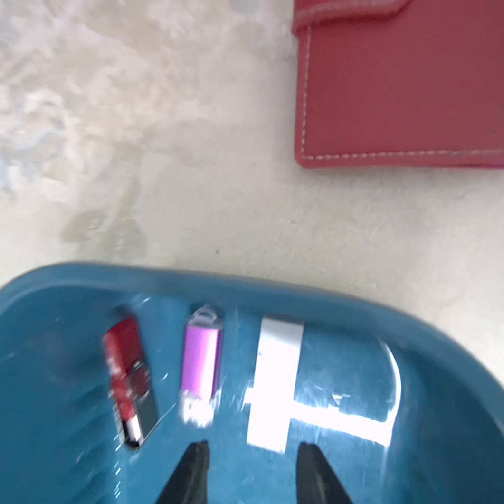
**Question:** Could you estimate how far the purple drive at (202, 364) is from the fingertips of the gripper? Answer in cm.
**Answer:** Something like 6.0 centimetres.

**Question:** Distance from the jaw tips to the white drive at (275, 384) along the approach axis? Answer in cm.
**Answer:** 5.0 centimetres in the pointing direction.

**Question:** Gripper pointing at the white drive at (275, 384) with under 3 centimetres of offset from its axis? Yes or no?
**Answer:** yes

